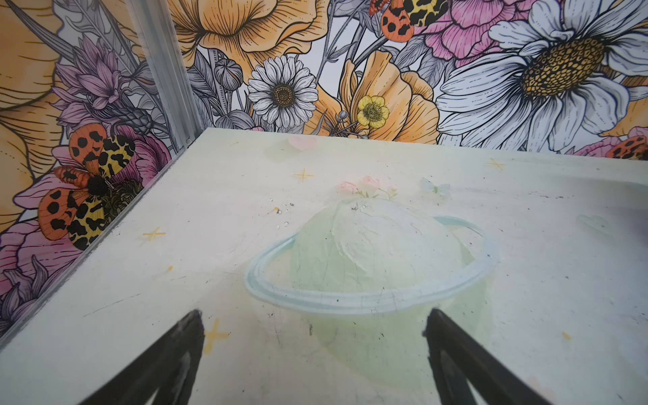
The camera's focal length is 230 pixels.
Still short of the ringed planet at (368, 267) after the jaws advance 30 cm straight ahead?
A: Yes B: No
B
For alignment with the ringed planet at (368, 267), is a left correction of the hand required?
A: No B: Yes
A
